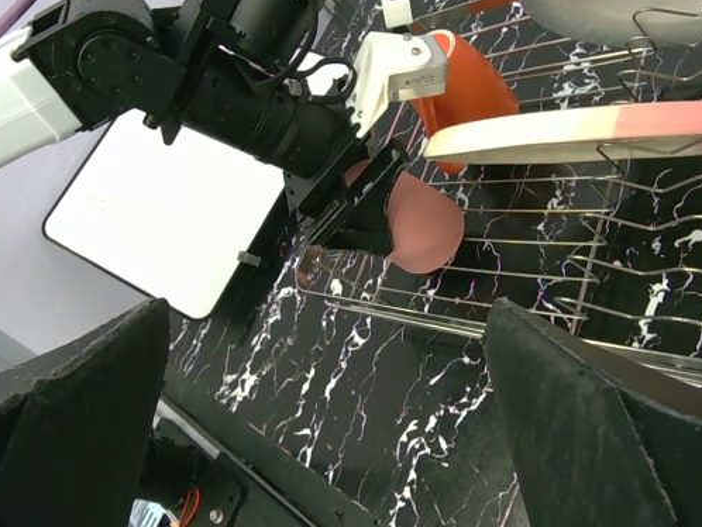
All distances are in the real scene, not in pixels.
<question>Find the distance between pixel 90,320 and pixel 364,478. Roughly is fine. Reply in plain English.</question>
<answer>About 544 mm apart.</answer>
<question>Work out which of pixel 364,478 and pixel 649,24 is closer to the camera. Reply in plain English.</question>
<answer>Pixel 649,24, I think.</answer>
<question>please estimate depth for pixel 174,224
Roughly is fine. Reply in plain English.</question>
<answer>Looks like 729 mm.</answer>
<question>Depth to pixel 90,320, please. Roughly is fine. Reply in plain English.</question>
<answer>That's 830 mm.</answer>
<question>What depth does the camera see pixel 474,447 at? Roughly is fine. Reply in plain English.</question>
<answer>Looks like 436 mm.</answer>
